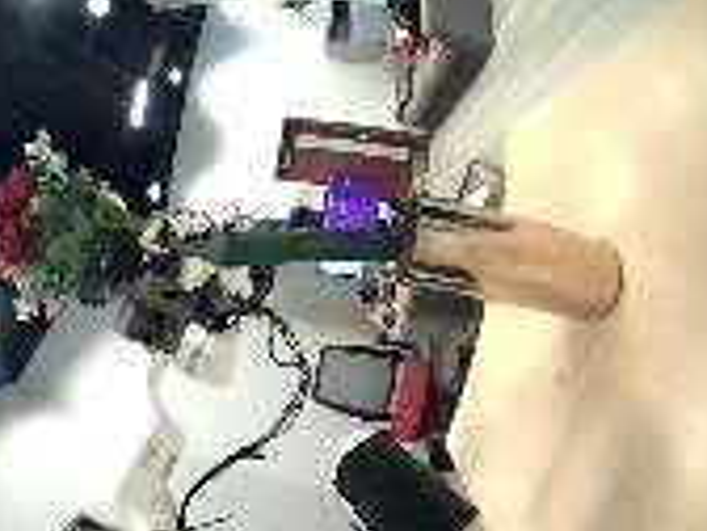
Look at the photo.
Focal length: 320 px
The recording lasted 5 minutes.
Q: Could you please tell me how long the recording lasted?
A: The recording lasted 5 minutes.
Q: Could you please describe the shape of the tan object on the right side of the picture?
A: It is roughly cylindrical, with a rounded end.
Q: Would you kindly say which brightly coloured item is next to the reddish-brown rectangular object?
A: The bright purple item is next to the reddish-brown rectangular object.
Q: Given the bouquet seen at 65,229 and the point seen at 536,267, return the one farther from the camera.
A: The point seen at 536,267
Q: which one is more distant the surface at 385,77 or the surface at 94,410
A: The surface at 385,77
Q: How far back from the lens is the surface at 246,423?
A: 210.3 centimetres
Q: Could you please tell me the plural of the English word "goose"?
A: Geese
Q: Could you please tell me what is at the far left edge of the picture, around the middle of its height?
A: It is a bunch of flowers with green leaves.
